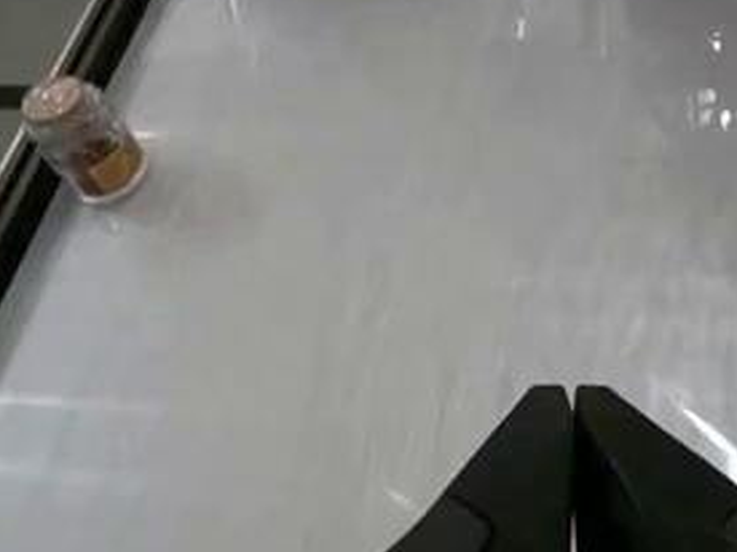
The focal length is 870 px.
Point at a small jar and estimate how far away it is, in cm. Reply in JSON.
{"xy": [76, 127], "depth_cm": 41.0}
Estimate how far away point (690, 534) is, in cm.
6.7
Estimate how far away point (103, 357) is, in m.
0.391
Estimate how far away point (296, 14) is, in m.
0.503
